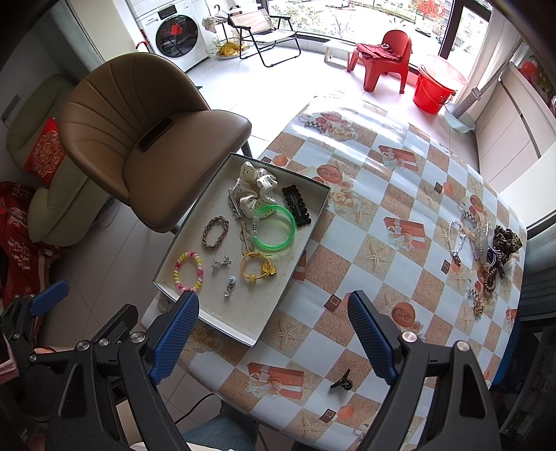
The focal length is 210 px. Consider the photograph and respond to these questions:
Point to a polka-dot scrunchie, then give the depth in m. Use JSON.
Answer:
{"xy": [252, 189], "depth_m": 0.383}

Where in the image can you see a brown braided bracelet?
(214, 231)

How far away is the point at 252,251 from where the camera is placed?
1.191 feet

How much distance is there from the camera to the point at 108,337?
0.095 metres

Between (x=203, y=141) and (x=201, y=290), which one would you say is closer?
(x=201, y=290)

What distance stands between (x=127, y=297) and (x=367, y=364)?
1.172 meters

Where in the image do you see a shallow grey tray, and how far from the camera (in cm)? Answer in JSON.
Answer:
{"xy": [274, 299], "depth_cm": 33.7}

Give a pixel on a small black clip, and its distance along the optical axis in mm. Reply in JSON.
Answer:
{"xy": [342, 383], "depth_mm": 269}

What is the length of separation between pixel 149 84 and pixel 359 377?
106.6 centimetres

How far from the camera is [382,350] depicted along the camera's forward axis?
0.071 meters

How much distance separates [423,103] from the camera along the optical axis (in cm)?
110.6

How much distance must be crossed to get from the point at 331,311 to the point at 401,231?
20.0cm

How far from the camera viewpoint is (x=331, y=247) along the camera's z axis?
35.8 cm

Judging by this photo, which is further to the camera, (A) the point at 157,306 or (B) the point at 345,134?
(B) the point at 345,134

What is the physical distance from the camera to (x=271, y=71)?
142.2 cm

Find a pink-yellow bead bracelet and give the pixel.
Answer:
(188, 270)

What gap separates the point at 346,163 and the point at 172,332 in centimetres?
42.8

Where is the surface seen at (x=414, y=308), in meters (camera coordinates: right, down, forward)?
(0.255, 0.129, 0.305)

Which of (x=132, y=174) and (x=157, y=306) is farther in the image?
(x=132, y=174)

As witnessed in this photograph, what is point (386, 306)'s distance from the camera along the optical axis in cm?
31.4

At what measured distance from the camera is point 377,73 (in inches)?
42.42

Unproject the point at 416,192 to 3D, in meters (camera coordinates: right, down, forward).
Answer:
(0.304, -0.095, 0.371)

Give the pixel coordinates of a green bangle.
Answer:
(275,227)
